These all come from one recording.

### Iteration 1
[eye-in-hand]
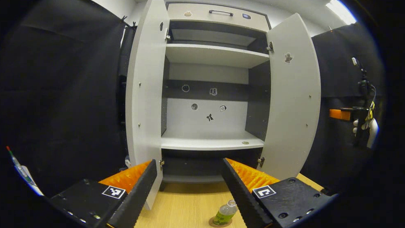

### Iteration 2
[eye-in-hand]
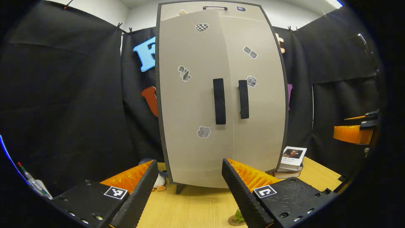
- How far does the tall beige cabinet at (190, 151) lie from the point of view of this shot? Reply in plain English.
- The camera is separated from the tall beige cabinet at (190, 151) by 42.1 cm.
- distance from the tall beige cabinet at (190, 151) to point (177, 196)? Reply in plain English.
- From the tall beige cabinet at (190, 151) to point (177, 196) it is 35.4 cm.
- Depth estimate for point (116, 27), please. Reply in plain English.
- Point (116, 27) lies at roughly 69.0 cm from the camera.
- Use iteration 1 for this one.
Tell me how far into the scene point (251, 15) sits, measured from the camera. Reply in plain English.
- Looking through the camera, point (251, 15) is about 42.0 cm away.
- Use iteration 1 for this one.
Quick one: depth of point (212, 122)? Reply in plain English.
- The distance from the camera to point (212, 122) is 75.8 cm.
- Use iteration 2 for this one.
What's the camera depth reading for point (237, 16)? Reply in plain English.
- The distance from the camera to point (237, 16) is 38.0 cm.
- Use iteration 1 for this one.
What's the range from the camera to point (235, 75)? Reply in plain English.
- Point (235, 75) is at a depth of 72.1 cm.
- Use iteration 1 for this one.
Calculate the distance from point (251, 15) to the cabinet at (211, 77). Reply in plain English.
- The direct distance between point (251, 15) and the cabinet at (211, 77) works out to 45.1 cm.
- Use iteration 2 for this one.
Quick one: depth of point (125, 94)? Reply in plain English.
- Relative to the camera, point (125, 94) sits at a depth of 98.2 cm.
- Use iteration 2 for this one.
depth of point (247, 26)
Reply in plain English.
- In camera coordinates, point (247, 26) has a depth of 38.2 cm.
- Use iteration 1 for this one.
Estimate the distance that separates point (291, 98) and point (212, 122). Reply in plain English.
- The segment joining point (291, 98) and point (212, 122) has a length of 46.8 cm.
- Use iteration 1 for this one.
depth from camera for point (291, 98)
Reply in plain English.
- The depth at point (291, 98) is 37.9 cm.
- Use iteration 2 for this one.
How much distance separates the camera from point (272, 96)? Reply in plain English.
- The photo places point (272, 96) at a depth of 42.8 cm.
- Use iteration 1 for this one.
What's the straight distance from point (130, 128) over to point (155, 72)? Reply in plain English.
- The distance of point (130, 128) from point (155, 72) is about 20.6 cm.
